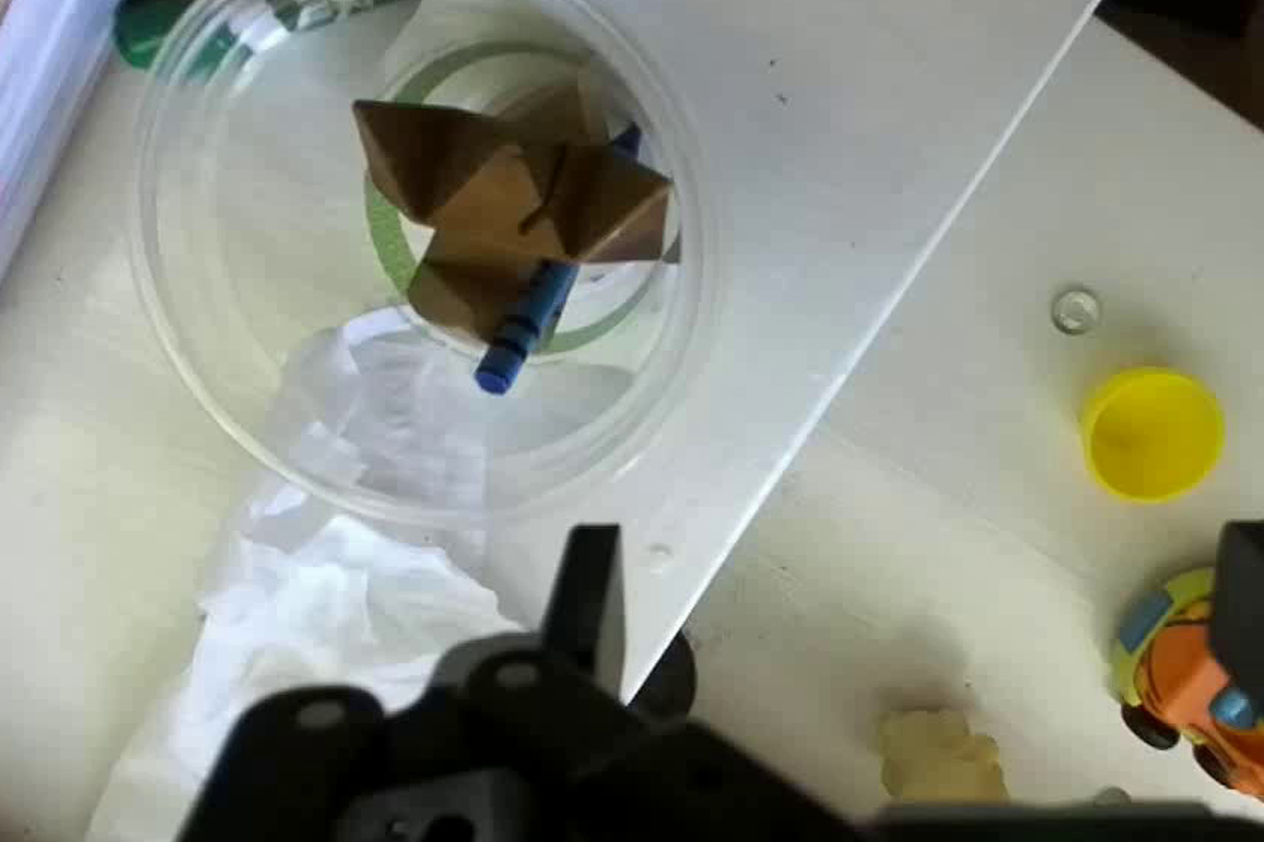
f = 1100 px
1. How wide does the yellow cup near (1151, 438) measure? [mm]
About 63 mm.
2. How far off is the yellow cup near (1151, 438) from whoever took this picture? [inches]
It's about 20.3 in away.
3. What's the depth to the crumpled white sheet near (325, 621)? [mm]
The depth is 312 mm.
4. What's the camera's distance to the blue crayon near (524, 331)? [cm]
The camera is 23.6 cm from the blue crayon near (524, 331).
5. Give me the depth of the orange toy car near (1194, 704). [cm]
About 50.0 cm from the camera.
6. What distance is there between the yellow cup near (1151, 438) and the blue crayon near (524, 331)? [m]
roughly 0.373 m
